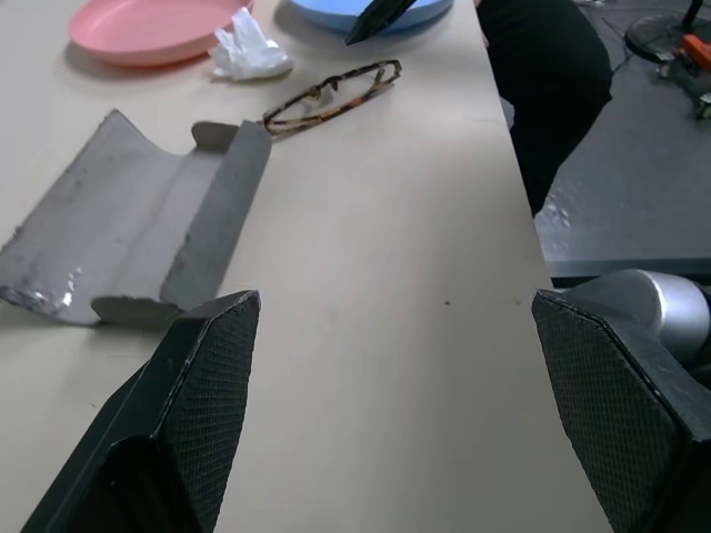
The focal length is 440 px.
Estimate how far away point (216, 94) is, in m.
0.382
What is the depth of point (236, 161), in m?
0.275
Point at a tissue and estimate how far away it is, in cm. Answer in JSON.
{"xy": [246, 54], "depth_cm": 37.2}
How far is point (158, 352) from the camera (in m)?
0.070
